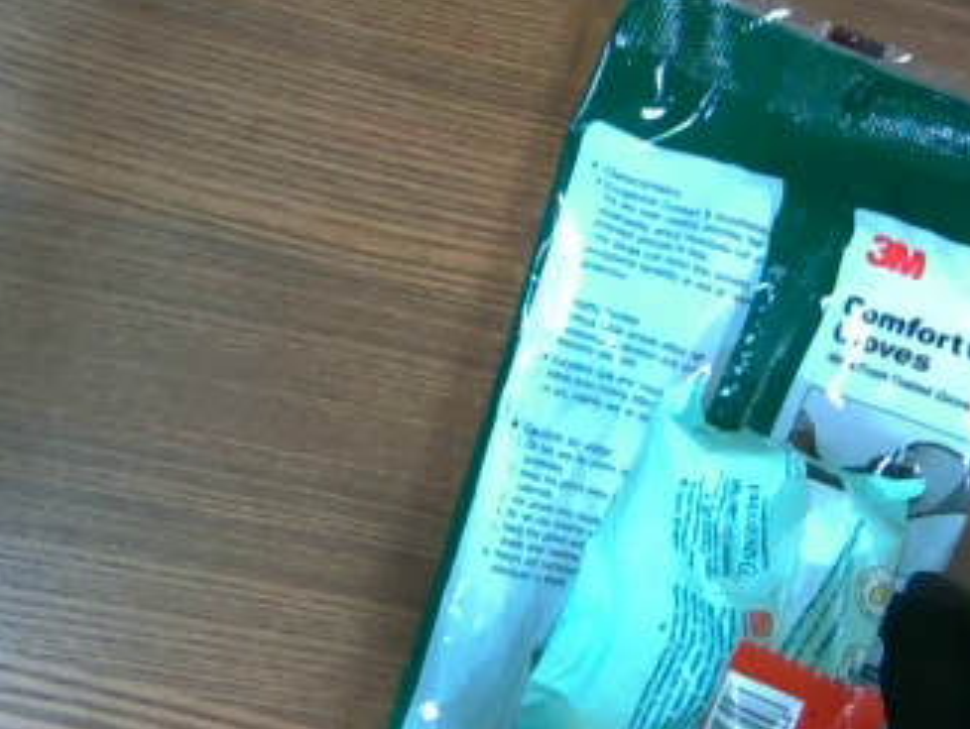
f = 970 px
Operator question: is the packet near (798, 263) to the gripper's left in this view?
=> no
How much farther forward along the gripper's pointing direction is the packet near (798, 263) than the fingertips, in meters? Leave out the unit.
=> 0.150
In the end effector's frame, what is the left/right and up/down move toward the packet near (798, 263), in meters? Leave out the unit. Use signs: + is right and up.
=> [0.105, -0.027]
